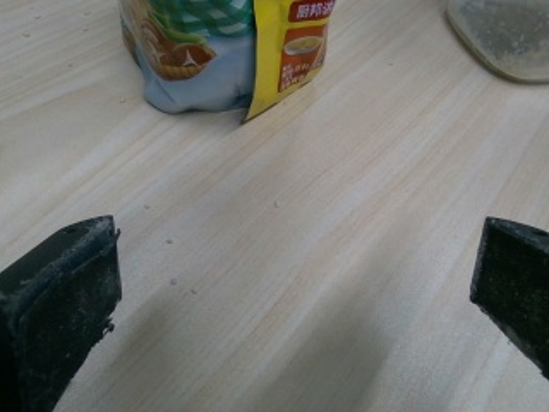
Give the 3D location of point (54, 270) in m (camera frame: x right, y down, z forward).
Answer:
(-0.038, 0.011, 0.062)

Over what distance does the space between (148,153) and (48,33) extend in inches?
3.19

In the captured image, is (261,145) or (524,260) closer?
(524,260)

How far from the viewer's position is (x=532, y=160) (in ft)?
0.54

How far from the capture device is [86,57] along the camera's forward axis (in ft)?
0.52

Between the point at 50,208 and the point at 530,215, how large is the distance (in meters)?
0.18

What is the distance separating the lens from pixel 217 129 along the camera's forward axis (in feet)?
0.48

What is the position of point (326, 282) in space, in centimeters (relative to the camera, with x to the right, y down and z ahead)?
(1.7, 2.5, 12.4)

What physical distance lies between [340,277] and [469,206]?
63 mm

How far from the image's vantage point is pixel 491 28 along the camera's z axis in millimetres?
202

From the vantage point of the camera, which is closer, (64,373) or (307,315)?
(64,373)

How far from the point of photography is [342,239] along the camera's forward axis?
13.2cm

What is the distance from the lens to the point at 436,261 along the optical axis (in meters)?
0.13

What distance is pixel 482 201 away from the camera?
149 mm

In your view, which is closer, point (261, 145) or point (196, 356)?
point (196, 356)

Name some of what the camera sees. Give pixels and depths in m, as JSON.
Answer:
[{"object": "pouch", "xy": [225, 52], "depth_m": 0.115}]

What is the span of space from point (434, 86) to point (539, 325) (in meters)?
0.14

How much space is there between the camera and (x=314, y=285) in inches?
4.83
